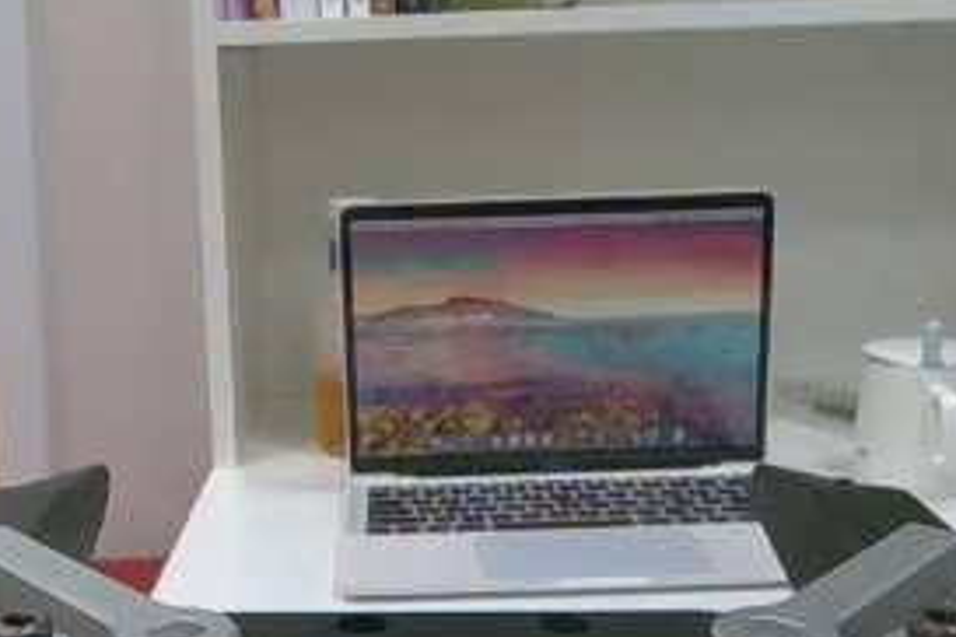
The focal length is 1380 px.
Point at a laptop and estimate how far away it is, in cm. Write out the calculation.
Location: (555, 358)
Edges: (346, 401), (766, 389)
Size in the image = √((766 − 346)² + (401 − 389)²) = 420 px
True size ≈ 29.8 cm
Depth = focal length × true size / size in the image = 1380 × 29.8 / 420 = 97.9 cm
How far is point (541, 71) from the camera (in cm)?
127.8
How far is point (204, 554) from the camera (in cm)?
88.1
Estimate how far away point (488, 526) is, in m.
0.88
